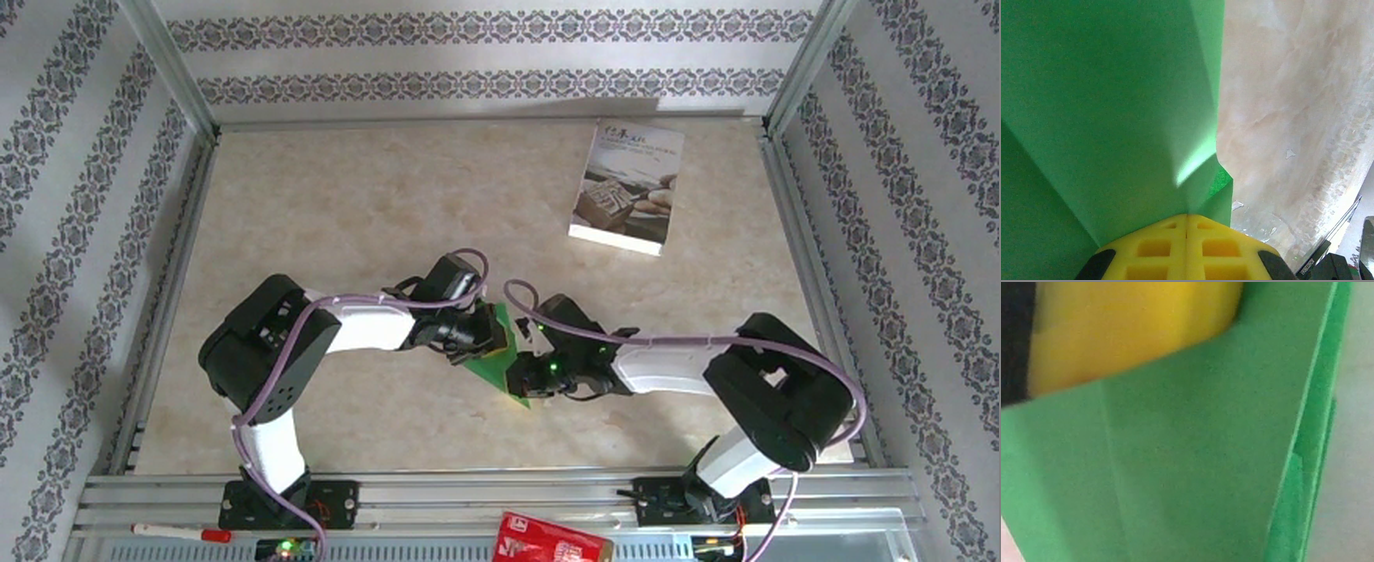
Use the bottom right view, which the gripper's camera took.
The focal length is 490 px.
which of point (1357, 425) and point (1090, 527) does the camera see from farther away point (1090, 527)
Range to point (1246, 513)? approx. 74mm
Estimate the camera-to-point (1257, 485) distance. approx. 73mm
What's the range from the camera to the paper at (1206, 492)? approx. 77mm
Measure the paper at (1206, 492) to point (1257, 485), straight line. approx. 8mm
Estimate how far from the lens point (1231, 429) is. approx. 74mm
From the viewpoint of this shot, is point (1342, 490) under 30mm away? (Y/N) N
